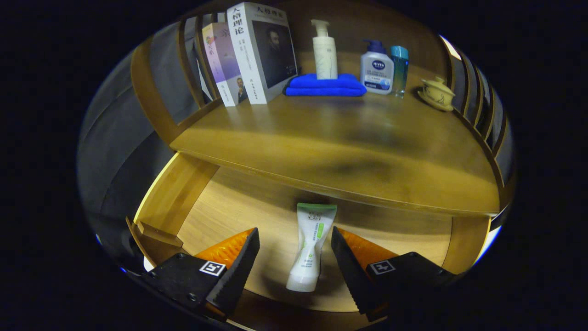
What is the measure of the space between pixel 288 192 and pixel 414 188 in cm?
17.0

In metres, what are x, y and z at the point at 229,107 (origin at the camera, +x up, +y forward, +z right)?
(0.139, 0.238, -0.129)

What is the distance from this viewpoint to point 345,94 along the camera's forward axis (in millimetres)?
203

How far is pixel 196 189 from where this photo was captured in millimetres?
233

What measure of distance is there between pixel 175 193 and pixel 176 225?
0.070 m

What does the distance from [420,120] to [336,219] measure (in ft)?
0.679

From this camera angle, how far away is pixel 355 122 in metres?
0.155

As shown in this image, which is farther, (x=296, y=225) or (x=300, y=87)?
(x=300, y=87)

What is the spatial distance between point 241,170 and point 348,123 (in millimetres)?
127

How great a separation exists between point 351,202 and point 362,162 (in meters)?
0.101

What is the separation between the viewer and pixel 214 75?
18.0cm

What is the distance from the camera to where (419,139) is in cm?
12.8

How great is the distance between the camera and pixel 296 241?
0.175 m

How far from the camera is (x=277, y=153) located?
134mm

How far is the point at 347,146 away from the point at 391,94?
0.213m

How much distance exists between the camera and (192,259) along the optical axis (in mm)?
61

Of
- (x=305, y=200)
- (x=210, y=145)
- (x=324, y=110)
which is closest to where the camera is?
(x=210, y=145)

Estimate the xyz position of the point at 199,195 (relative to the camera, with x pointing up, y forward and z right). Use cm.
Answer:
(-5.1, 24.0, -18.7)

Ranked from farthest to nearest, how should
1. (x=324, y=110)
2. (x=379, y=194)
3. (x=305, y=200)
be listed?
(x=305, y=200)
(x=324, y=110)
(x=379, y=194)

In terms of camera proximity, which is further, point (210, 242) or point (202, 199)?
point (202, 199)

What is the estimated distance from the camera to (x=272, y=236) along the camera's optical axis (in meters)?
0.183

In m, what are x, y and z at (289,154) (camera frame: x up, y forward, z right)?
(0.017, 0.132, -0.007)
